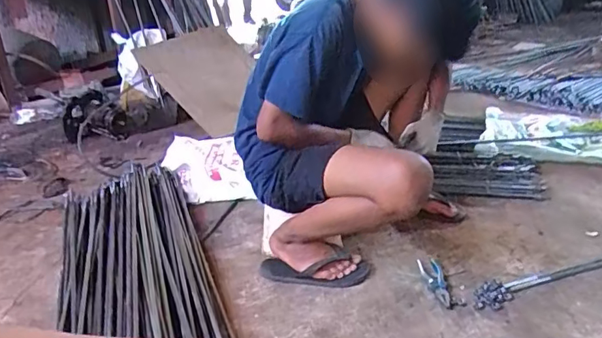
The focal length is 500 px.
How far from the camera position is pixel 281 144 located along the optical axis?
3.865ft

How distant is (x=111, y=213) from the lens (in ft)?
4.780

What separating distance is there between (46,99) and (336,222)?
2042 mm

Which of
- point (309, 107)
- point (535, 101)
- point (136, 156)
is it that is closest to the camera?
point (309, 107)

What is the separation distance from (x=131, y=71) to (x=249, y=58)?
57.6cm

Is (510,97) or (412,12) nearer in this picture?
(412,12)

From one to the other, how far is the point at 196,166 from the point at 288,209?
1.803 feet

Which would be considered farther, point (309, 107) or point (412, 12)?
point (309, 107)

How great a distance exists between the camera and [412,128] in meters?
1.322

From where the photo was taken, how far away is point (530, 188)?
1.559 m

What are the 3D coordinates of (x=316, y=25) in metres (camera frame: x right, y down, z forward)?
(0.034, -0.316, 1.096)

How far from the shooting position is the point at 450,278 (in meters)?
1.197

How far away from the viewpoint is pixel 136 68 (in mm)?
2436

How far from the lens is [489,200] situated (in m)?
1.545

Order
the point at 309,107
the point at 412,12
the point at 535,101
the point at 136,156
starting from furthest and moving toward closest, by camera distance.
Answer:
the point at 535,101 > the point at 136,156 > the point at 309,107 > the point at 412,12

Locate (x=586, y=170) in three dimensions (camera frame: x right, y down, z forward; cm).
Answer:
(97.8, 0.6, 170.7)

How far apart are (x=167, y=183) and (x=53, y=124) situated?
3.337 ft

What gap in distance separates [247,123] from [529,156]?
42.24 inches

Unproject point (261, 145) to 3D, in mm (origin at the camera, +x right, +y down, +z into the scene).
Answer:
(-93, -55, 1176)

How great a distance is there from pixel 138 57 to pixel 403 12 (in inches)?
62.35

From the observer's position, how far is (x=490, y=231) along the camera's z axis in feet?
4.571

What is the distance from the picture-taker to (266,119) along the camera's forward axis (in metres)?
1.154

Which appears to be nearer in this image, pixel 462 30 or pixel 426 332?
pixel 426 332
